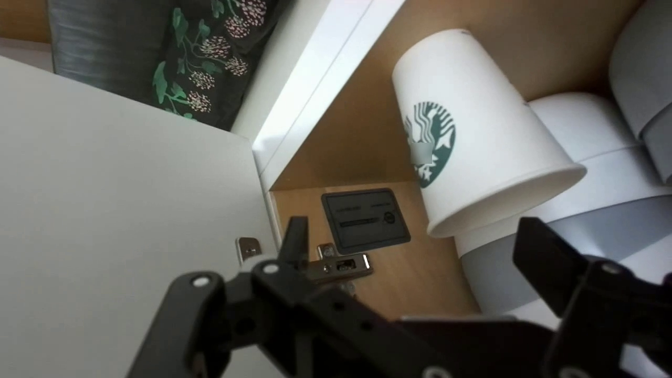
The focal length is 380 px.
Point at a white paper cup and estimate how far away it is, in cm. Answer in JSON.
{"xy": [502, 167], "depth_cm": 17.0}
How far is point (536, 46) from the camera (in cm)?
24.5
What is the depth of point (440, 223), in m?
0.188
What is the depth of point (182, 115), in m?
1.310
